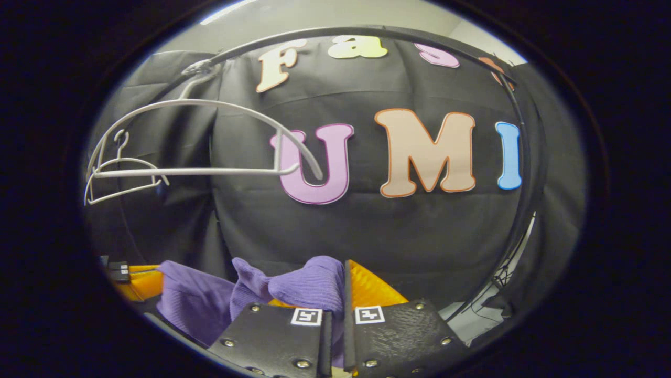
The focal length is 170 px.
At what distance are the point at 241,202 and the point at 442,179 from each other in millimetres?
759

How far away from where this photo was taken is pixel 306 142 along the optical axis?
0.546 metres

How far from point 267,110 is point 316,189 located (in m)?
0.412

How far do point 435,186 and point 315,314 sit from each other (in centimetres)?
54.6

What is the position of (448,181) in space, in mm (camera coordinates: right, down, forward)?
(374, -43, 466)

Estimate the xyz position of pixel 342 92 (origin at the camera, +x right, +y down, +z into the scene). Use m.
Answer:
(0.019, -0.385, 0.472)

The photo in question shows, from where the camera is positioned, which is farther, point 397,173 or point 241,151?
point 241,151

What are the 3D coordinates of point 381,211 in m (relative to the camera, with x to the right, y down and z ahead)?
(0.153, 0.069, 0.545)

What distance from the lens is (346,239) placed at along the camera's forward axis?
0.592 meters

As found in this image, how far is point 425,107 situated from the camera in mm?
423

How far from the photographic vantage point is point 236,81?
1.758 ft

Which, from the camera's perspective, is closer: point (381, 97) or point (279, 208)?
point (381, 97)

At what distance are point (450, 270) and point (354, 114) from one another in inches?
30.66

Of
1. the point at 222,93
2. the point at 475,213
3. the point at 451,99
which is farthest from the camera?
the point at 222,93

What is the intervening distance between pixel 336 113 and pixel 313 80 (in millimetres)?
196

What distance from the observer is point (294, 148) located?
1.844 feet

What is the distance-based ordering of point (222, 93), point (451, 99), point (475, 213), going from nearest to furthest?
point (451, 99) → point (475, 213) → point (222, 93)

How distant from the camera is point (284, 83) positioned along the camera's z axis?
20.20 inches

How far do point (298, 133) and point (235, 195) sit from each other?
1.257 ft

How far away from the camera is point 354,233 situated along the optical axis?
1.910 ft

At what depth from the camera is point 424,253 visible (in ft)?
1.750

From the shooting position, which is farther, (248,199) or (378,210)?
(248,199)

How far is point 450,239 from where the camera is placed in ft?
1.650
